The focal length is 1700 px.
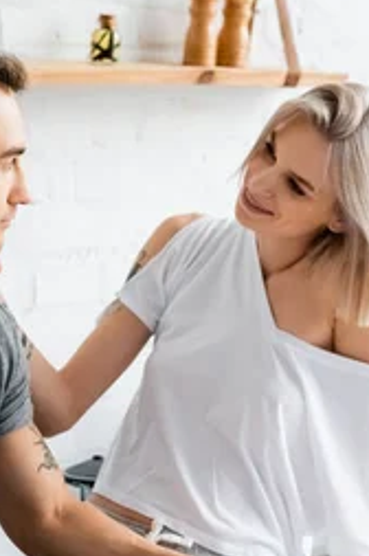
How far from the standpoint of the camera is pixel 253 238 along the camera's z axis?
2.40 m

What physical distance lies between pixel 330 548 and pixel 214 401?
26 centimetres

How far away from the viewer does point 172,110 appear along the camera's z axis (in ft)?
9.45

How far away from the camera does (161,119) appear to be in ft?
9.41

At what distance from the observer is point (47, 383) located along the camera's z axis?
237 centimetres

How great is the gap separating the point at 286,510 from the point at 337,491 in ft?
0.26

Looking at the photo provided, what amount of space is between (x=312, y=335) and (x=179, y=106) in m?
0.69

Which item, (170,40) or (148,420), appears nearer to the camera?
(148,420)

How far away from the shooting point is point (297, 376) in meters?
2.32

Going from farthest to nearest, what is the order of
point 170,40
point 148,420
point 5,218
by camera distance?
point 170,40 → point 148,420 → point 5,218

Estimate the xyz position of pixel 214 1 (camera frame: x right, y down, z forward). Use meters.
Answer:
(0.05, -0.45, 2.79)

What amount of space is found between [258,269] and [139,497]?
0.36 m

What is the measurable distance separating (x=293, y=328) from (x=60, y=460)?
25.3 inches

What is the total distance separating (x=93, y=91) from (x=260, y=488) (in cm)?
78

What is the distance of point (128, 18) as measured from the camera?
2.79m

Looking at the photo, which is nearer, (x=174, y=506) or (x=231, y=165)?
(x=174, y=506)

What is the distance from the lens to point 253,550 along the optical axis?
2.30 meters

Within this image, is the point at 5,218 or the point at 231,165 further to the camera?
the point at 231,165

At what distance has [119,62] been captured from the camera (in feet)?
8.99

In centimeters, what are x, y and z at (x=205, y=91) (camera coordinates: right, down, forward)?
(4, -32, 292)

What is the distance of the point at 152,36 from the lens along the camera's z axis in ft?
9.25

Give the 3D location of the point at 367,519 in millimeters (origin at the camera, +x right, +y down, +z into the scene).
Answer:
(252, 332, 2331)

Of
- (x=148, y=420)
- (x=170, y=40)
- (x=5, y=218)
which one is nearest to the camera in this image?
(x=5, y=218)
